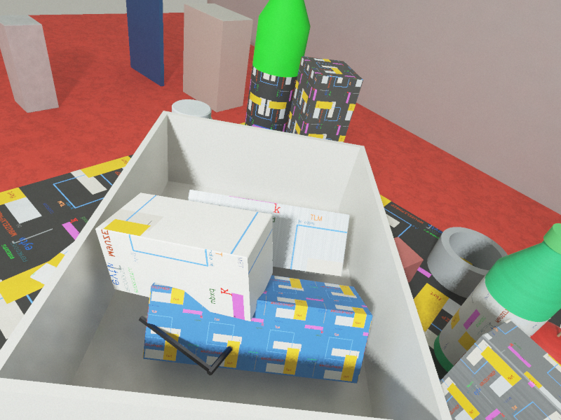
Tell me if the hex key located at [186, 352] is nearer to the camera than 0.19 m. No.
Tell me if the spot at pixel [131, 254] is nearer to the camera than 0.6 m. Yes.
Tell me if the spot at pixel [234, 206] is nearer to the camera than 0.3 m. No.
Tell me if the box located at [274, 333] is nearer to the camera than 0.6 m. Yes.
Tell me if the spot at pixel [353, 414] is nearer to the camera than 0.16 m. No.
